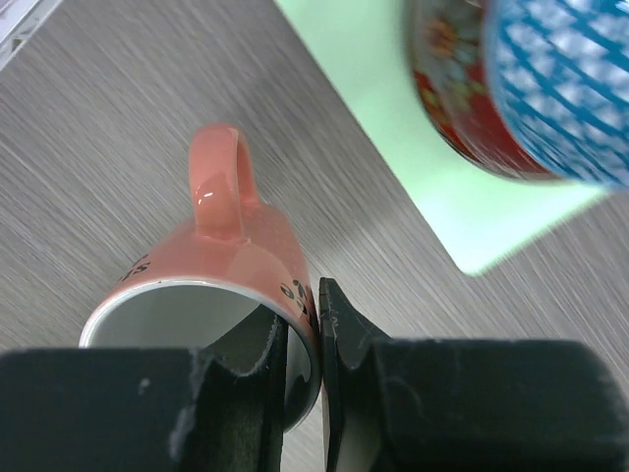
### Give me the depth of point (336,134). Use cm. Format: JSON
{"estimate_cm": 21.6}

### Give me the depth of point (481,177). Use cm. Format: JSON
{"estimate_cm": 22.0}

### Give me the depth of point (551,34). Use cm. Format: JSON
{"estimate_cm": 17.2}

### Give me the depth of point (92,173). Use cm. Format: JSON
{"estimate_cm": 22.5}

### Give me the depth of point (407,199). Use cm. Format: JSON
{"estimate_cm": 22.7}

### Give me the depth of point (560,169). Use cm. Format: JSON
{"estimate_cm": 15.4}

